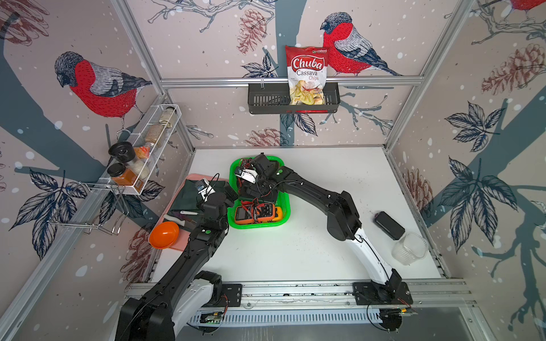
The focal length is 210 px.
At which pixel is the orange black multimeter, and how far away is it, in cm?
(257, 212), 86.4 cm
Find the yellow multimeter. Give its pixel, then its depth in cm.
(278, 217), 89.6 cm
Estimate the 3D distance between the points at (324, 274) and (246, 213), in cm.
39.6
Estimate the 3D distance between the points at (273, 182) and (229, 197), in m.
0.178
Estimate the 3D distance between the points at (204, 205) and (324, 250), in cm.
51.6
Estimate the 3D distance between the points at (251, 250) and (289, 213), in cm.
22.1
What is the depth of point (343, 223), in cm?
59.0
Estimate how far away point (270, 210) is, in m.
0.864
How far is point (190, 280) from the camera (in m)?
0.501
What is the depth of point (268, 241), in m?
0.886
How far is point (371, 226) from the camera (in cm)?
93.3
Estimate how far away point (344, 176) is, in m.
1.102
